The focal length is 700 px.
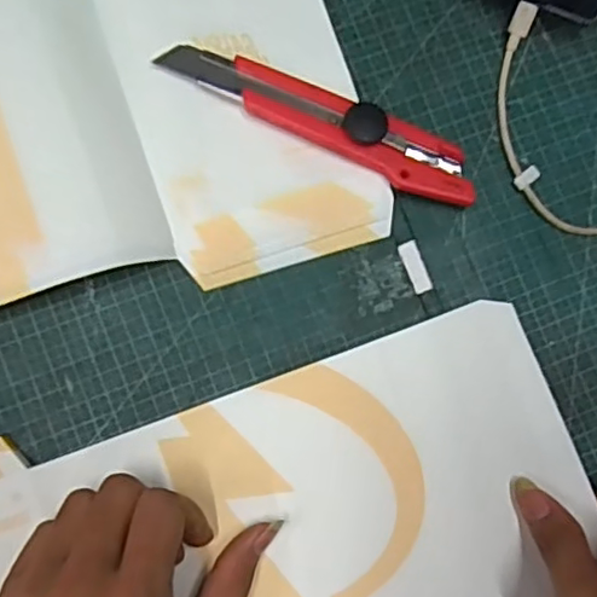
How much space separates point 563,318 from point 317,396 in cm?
13.9

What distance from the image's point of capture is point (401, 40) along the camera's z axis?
0.395 m

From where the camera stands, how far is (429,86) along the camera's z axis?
391 mm

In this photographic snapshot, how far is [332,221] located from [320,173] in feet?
0.082

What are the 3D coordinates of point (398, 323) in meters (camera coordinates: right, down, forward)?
(0.052, 0.014, 0.361)

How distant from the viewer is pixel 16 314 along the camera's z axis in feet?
1.168

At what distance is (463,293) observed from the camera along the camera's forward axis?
1.205ft

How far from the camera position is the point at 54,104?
35.4cm

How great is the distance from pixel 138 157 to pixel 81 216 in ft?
0.139

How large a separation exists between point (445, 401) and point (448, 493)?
0.046m

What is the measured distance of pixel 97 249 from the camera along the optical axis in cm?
34.3

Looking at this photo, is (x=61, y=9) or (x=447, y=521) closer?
(x=447, y=521)

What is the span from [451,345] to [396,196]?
0.274 ft

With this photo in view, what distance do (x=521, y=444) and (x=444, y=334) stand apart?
6.7cm

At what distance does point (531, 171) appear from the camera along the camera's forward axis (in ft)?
1.237

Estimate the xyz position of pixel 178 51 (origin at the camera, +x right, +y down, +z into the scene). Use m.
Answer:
(-0.059, -0.122, 0.371)

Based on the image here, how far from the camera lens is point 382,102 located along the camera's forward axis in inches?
15.25

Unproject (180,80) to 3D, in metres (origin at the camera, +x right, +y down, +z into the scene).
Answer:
(-0.058, -0.107, 0.370)

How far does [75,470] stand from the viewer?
33.3 cm
